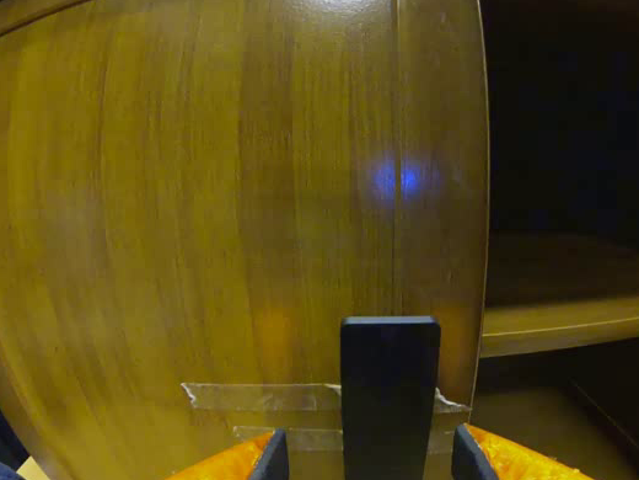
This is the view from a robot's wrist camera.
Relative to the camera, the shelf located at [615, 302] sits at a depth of 16.7 cm.
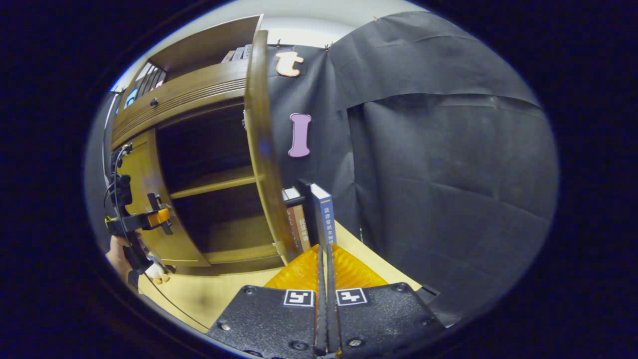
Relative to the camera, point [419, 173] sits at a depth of 52.3 cm.
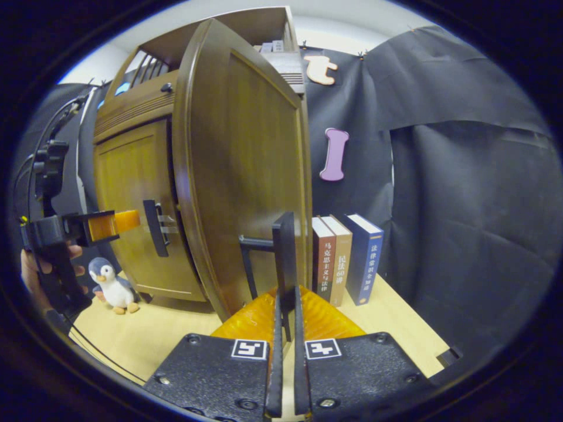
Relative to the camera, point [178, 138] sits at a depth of 9.4 cm.
